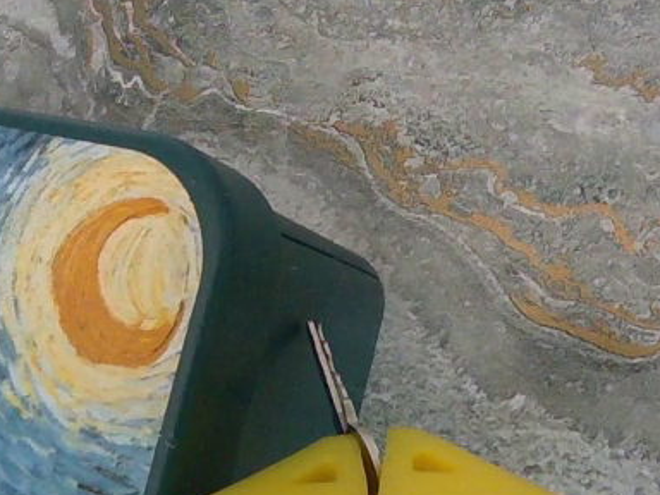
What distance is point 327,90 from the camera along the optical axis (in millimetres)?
159

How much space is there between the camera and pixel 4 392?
0.263 ft

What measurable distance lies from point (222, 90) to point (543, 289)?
3.61 inches

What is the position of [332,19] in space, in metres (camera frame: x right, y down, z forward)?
(0.001, -0.056, 0.162)

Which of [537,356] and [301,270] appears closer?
[301,270]

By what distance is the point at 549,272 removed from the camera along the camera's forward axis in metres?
0.14

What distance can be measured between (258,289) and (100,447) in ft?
0.08

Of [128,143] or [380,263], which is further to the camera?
[380,263]

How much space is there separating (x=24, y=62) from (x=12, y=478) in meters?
0.15

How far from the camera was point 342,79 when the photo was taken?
15.8 centimetres

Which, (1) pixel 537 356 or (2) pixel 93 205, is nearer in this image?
(2) pixel 93 205

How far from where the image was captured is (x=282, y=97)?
0.534ft

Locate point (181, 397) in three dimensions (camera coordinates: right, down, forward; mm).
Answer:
(-16, 16, 73)

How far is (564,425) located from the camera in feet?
0.43

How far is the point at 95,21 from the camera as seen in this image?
18.7cm

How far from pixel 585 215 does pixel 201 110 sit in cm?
9.6

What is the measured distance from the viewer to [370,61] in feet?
0.51
